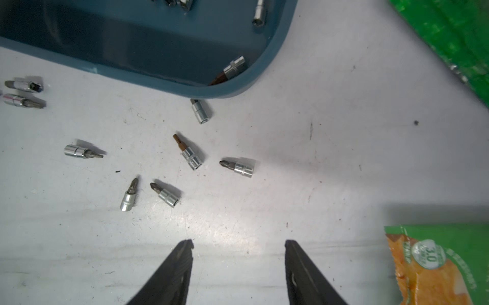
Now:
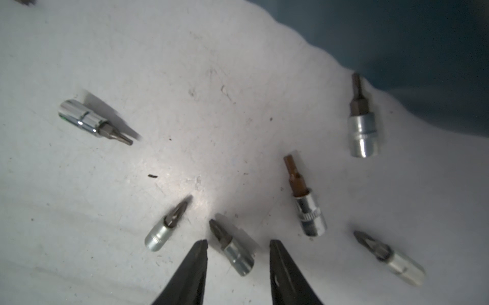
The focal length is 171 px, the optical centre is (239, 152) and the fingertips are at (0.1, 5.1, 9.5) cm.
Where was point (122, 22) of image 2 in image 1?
[87, 100]
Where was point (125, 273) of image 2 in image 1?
[118, 238]
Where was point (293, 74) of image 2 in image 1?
[165, 97]
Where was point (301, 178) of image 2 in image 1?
[183, 143]
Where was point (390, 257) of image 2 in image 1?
[234, 166]
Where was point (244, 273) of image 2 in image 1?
[172, 205]
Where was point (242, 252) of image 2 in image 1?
[170, 194]
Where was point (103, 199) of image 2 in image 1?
[96, 195]
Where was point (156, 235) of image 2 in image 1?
[125, 201]
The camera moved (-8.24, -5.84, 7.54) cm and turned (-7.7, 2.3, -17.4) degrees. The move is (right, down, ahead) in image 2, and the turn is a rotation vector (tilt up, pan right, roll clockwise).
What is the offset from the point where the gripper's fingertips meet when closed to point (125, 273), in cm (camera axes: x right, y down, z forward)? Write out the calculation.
Same point in image 1: (118, 238)
Lens distortion: small
Without the rotation = (118, 238) rotated by (7.7, -2.3, 17.4) degrees = (96, 174)
Disparity in y = 174 - 273 = -99 px
Pixels from centre = 174 - 152 = 22 px
Depth = (focal length × move down - pixels from centre × move ahead) / disparity = (171 × (-5.84) - 22 × 7.54) / (-99) = (-998.64 - 165.88) / (-99) = -1164.52 / (-99) = 11.8 cm
Right of the camera ≈ -7.9 cm
Down from the camera ≈ 7.8 cm
Offset = (right, down, depth) - fingertips = (-7.9, 7.8, 11.8) - (0.1, 5.1, 9.5) = (-8.0, 2.7, 2.3) cm
Between the fingers? no
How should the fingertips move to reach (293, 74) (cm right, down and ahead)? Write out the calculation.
Same point in image 1: (165, 97)
Lens distortion: small
Without the rotation = (165, 97) rotated by (7.7, -2.3, 17.4) degrees = (177, 47)
Disparity in x = 177 - 293 = -116 px
Pixels from centre = 177 - 239 = -62 px
Depth = (focal length × move right - pixels from centre × move ahead) / disparity = (171 × (-8.24) - (-62) × 7.54) / (-116) = (-1409.04 - (-467.48)) / (-116) = -941.56 / (-116) = 8.1 cm
Right of the camera ≈ 2.6 cm
Down from the camera ≈ -3.5 cm
Offset = (right, down, depth) - fingertips = (2.6, -3.5, 8.1) - (0.1, 5.1, 9.5) = (2.5, -8.6, -1.4) cm
Between the fingers? no
